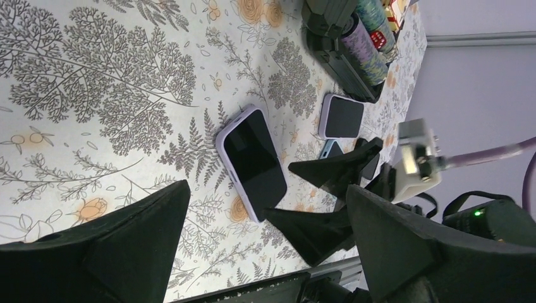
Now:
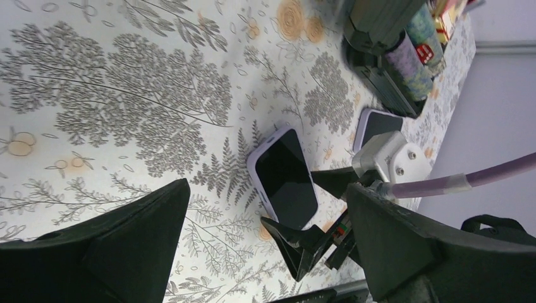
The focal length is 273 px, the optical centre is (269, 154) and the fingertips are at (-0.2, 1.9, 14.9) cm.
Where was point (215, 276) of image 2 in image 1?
[188, 258]
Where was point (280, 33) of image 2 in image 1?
[240, 16]
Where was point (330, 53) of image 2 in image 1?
[291, 38]
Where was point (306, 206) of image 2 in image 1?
[275, 188]
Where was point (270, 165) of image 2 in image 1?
[239, 146]
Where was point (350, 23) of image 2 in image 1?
[306, 6]
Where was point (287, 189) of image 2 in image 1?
[256, 169]
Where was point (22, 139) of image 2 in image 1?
out of view
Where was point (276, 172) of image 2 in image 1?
[245, 154]
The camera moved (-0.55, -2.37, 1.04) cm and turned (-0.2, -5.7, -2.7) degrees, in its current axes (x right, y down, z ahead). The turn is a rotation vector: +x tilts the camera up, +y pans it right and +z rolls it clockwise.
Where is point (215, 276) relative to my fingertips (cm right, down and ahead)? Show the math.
Same point in image 1: (188, 258)
Lens distortion: small
Corrected for the turn = (188, 258) rotated by (0.2, 5.7, 2.7) degrees = (212, 251)
Disparity in y = 251 - 276 = -25 px
Pixels from centre = 251 - 154 = 97 px
Depth = (focal length * move down - pixels from centre * move ahead) / disparity = (273 * (-2.37) - 97 * 1.04) / (-25) = (-647.01 - 100.88) / (-25) = -747.89 / (-25) = 29.9 cm
Right of the camera: about -6.0 cm
Down from the camera: about 13.5 cm
From the fingertips = (right, down, depth) - fingertips = (-6.0, 13.5, 29.9) - (-0.2, 1.9, 14.9) = (-5.8, 11.6, 15.0) cm
Would the fingertips close on that exact spot? no
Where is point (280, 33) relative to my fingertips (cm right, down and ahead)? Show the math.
Same point in image 1: (240, 16)
Lens distortion: small
Corrected for the turn = (240, 16) rotated by (0.2, 5.7, 2.7) degrees = (274, 15)
Disparity in y = 15 - 33 = -18 px
Pixels from centre = 15 - 154 = -139 px
Depth = (focal length * move down - pixels from centre * move ahead) / disparity = (273 * (-2.37) - (-139) * 1.04) / (-18) = (-647.01 - (-144.56)) / (-18) = -502.45 / (-18) = 27.9 cm
Right of the camera = (x - centre x) * depth / focal length = (280 - 269) * 27.9 / 273 = 1.1 cm
Down from the camera = (y - centre y) * depth / focal length = (33 - 154) * 27.9 / 273 = -12.4 cm
From the fingertips = (right, down, depth) - fingertips = (1.1, -12.4, 27.9) - (-0.2, 1.9, 14.9) = (1.3, -14.3, 13.0) cm
Would the fingertips close on that exact spot? no
